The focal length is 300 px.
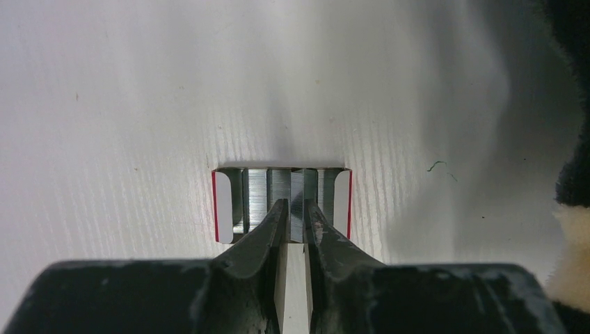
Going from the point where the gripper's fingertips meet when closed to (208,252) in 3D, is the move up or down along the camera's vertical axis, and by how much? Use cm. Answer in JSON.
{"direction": "down", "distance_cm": 2.9}

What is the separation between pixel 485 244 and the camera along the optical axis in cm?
17.0

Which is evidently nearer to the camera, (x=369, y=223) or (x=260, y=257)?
(x=260, y=257)

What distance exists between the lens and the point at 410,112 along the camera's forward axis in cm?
15.6

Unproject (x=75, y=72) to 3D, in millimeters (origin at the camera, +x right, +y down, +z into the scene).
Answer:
(-113, -49, 150)

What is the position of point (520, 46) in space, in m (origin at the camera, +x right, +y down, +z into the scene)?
(0.112, -0.062, 0.151)

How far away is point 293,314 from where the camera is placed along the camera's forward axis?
0.577ft

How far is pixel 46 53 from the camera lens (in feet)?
0.488

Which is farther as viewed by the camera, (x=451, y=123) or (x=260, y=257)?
(x=451, y=123)

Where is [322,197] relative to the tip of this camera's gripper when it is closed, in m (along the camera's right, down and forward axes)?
(0.014, -0.003, 0.007)

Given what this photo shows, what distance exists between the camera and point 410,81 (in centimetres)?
15.4

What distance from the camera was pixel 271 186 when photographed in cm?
15.6

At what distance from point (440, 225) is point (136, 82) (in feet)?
0.588

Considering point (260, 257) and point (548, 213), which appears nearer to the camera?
point (260, 257)

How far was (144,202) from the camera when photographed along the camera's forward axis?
162 mm

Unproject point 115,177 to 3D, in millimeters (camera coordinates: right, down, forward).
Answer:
(-99, 5, 160)

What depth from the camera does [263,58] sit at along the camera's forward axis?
15.1cm

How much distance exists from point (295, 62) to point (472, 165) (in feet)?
0.358

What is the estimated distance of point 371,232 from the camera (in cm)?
16.7

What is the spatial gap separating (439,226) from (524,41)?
105 millimetres

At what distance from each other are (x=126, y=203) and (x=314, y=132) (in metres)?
0.109

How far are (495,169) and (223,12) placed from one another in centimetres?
16.4

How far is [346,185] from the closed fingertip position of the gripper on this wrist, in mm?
30

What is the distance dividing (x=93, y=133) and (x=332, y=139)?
12.5 centimetres

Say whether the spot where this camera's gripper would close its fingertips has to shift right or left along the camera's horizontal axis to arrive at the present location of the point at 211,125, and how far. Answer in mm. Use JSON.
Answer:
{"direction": "left", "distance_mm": 44}
